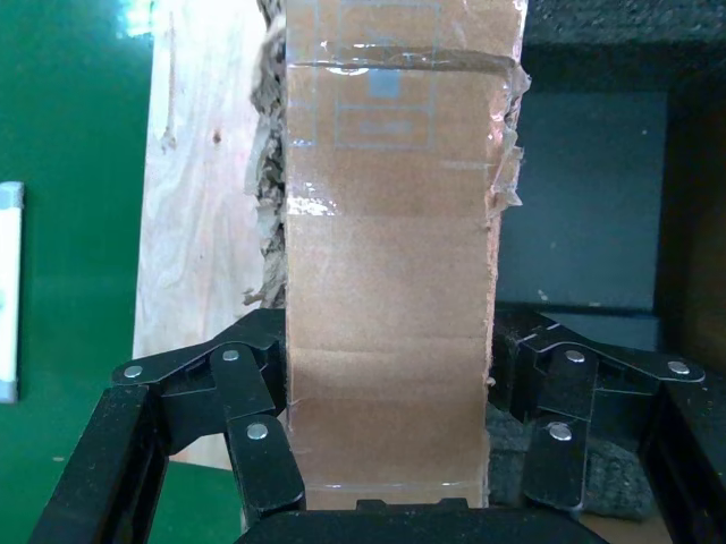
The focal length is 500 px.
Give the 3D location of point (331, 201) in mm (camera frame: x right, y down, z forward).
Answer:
(-8, -17, 119)

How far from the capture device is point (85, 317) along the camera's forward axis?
41.8 cm

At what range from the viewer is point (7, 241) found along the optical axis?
16.28 inches

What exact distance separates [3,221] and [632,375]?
1.566ft

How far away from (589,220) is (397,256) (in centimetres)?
30.0

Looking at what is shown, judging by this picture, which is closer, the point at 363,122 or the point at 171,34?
the point at 363,122

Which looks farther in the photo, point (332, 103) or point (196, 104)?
point (196, 104)

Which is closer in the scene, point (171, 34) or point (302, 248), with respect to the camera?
point (302, 248)

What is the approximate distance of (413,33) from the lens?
115 millimetres

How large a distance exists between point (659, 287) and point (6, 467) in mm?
589

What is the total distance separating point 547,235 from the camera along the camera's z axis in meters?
0.378

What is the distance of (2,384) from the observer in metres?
0.435

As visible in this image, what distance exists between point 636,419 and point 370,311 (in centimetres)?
6.7

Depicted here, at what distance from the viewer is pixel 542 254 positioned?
37.9 centimetres

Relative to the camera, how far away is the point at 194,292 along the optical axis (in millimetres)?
383

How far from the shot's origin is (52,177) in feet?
1.336

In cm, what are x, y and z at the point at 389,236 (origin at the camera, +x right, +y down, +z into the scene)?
(0.6, -0.9, 12.0)

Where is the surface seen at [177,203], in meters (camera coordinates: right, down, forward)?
(-0.145, -0.054, 0.383)

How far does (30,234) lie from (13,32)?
6.52 inches

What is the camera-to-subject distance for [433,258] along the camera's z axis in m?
0.121
